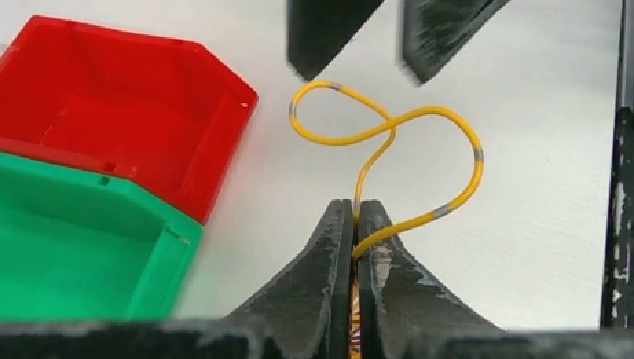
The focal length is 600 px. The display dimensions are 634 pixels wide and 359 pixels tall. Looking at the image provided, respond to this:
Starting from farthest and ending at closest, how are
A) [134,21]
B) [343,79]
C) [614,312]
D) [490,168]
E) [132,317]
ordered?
1. [134,21]
2. [343,79]
3. [490,168]
4. [614,312]
5. [132,317]

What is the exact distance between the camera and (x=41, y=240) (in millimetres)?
462

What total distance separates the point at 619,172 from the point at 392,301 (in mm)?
446

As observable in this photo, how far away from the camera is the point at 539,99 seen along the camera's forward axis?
502 mm

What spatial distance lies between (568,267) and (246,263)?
236mm

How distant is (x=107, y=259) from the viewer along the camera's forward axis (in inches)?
17.76

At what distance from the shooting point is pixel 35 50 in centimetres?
46.9

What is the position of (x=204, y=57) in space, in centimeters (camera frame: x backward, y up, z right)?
(-44.9, 9.2, -8.4)

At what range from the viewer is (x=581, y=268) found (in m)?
0.427

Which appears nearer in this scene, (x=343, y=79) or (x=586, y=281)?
(x=586, y=281)

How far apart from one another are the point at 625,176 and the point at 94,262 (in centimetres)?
41.4

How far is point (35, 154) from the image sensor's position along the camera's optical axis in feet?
1.328

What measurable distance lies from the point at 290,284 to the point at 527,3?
1.781 feet

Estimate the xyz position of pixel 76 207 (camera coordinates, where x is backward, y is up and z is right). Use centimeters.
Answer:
(-43.4, -1.8, -16.8)

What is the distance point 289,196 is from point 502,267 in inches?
6.68

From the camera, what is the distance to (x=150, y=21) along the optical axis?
1.865 feet

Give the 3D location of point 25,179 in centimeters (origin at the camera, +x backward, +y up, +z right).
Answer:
(-41.3, 0.1, -19.4)

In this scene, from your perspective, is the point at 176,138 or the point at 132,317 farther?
the point at 176,138

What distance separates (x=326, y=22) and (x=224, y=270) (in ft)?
0.870

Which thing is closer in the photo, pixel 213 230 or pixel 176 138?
pixel 213 230

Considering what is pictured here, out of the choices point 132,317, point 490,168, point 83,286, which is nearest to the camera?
point 132,317

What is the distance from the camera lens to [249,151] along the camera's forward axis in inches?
19.32

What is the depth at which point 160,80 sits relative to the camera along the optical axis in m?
0.484
